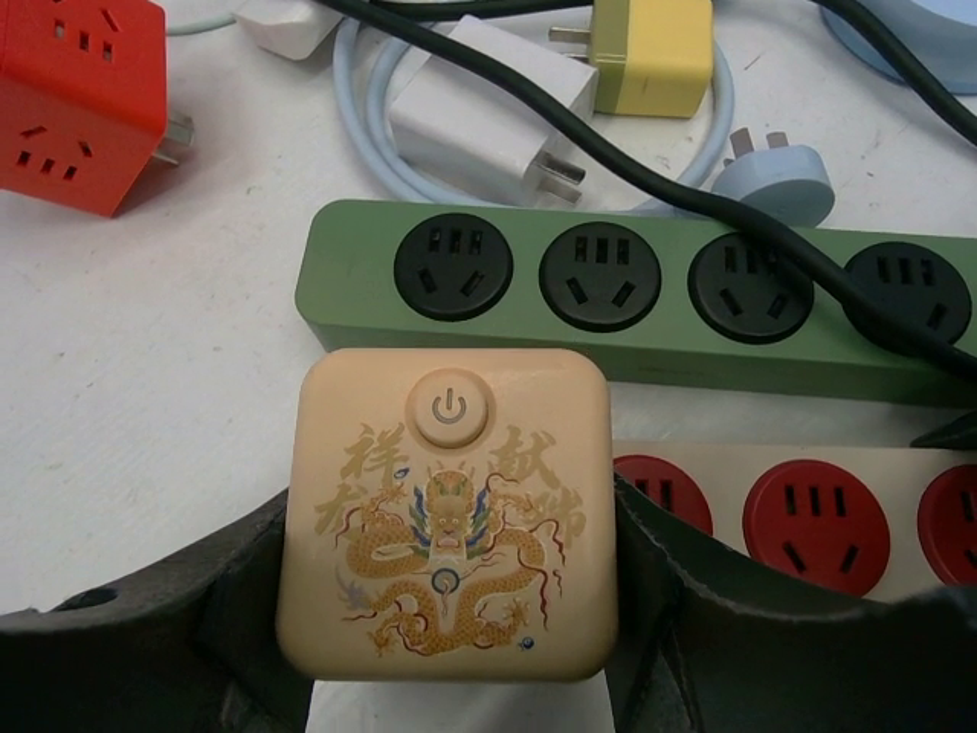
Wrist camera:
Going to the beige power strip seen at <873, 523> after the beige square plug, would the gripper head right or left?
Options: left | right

right

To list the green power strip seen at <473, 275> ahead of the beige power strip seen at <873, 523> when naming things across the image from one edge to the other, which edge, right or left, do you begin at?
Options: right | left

left

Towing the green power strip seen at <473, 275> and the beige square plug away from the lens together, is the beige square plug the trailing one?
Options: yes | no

yes

